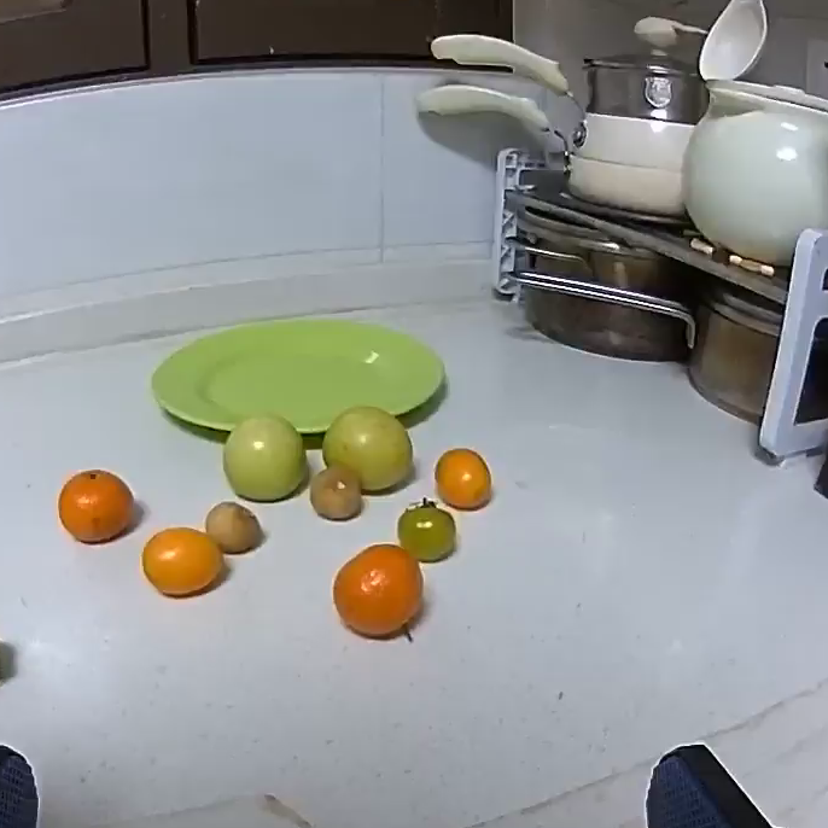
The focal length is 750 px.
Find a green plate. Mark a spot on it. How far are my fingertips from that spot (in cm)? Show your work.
Where the fingertips would meet: at (349, 730), depth: about 12.9 cm
Green plate: at (302, 369), depth: about 59.0 cm
Ahead = object depth - fingertip depth = 59.0 - 12.9 = 46.1 cm
Right of the fingertips: about -3.4 cm
Down from the fingertips: about -16.2 cm
Distance = sqrt(ahead^2 + right^2 + down^2) = sqrt(46.1^2 + (-3.4)^2 + (-16.2)^2) = 49.0 cm
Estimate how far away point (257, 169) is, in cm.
65.1
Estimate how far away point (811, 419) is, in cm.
45.0
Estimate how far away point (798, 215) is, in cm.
39.8
